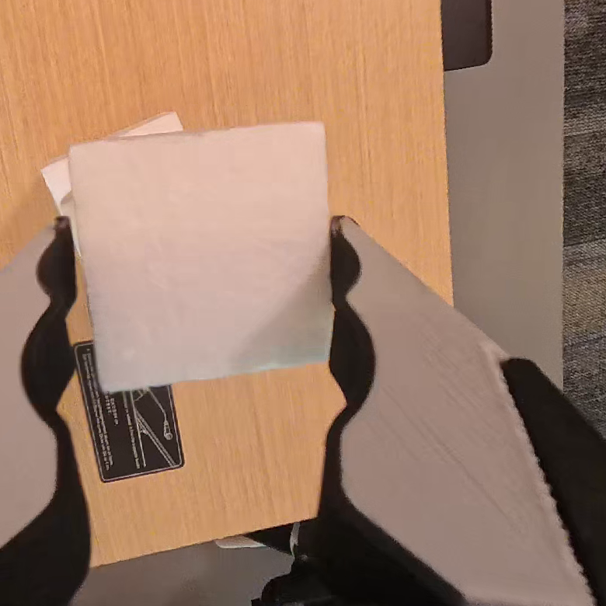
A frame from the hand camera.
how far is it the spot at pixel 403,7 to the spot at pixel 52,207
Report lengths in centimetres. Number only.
16.7
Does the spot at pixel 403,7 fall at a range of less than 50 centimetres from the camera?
yes
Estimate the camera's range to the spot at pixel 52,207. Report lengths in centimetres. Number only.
24.4
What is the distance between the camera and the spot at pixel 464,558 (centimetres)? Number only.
7.0
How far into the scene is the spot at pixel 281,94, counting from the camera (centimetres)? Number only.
26.0
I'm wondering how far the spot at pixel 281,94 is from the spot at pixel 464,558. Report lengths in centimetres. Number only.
22.3
